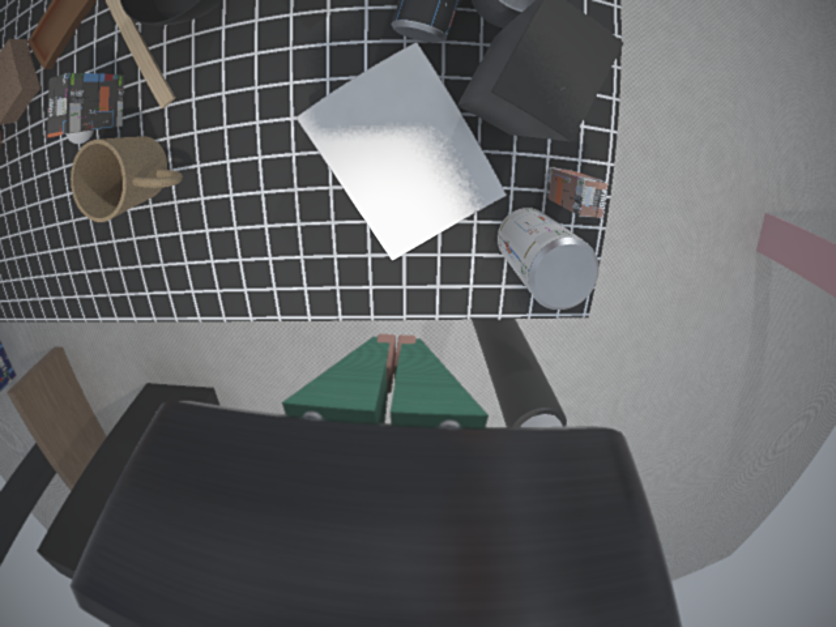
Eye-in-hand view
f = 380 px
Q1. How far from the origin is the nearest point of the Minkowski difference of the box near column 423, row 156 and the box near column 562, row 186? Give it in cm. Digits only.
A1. 6.2

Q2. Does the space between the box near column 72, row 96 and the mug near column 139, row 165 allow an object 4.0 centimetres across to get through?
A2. no

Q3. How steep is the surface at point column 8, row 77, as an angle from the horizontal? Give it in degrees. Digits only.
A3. 0

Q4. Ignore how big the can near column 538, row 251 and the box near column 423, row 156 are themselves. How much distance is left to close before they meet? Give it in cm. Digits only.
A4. 3.7

